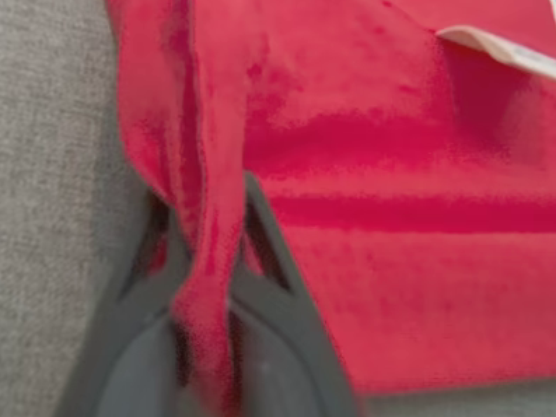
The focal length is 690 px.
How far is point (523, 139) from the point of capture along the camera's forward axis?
16.5 centimetres

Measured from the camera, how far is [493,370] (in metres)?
0.14

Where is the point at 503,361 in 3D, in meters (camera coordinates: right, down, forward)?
(0.044, 0.029, 0.141)

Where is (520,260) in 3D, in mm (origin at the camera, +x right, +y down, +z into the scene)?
(49, 10, 145)

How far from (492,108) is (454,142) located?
1.5 centimetres

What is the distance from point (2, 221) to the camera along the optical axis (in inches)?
4.67

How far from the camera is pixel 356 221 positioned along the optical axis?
0.14 meters

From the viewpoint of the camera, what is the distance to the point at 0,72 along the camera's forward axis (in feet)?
0.43

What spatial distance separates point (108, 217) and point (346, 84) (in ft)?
0.18

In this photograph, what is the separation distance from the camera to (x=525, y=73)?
169mm

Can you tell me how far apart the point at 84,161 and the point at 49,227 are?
1.5 centimetres

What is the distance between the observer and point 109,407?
66mm

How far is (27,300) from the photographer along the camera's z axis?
11.5 centimetres

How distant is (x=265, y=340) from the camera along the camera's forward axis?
0.252 ft

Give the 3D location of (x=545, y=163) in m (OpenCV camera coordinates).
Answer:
(0.063, -0.011, 0.166)
